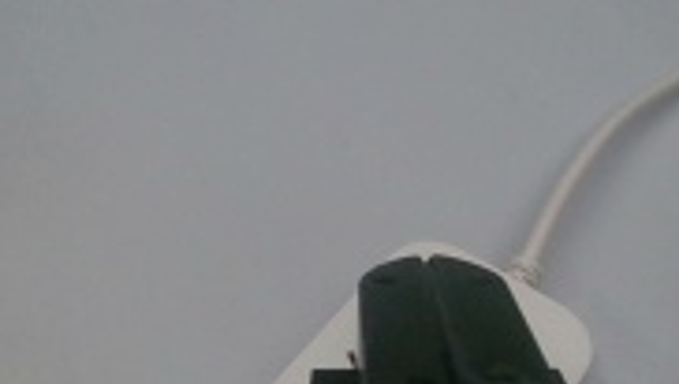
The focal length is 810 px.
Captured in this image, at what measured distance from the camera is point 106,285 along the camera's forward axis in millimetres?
272

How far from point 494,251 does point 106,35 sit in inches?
7.79

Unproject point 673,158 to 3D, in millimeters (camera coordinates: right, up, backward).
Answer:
(132, 13, -323)

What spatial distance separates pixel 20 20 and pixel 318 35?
13.4 cm

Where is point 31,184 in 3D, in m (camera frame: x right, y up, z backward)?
(-0.114, 0.002, -0.302)

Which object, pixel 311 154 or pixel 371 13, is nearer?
pixel 311 154

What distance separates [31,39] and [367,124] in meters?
0.155

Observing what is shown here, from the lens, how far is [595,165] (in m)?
0.319

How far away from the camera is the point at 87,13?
37.7cm

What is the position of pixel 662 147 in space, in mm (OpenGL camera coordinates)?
(129, 17, -328)

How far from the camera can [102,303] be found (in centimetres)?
26.6

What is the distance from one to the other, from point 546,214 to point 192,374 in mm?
130

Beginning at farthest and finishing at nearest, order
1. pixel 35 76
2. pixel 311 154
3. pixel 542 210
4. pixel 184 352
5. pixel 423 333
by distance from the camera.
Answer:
1. pixel 35 76
2. pixel 311 154
3. pixel 542 210
4. pixel 184 352
5. pixel 423 333

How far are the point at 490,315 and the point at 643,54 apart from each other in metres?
0.318

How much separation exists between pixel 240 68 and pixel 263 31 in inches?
1.10

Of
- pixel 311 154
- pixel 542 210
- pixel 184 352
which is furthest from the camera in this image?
pixel 311 154

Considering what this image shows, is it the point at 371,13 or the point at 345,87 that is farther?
the point at 371,13

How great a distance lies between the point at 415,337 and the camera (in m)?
0.082

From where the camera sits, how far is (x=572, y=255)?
287 millimetres

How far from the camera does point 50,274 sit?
0.900ft

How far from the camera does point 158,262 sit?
0.917ft

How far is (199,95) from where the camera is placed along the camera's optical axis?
13.43 inches

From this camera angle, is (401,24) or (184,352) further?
(401,24)
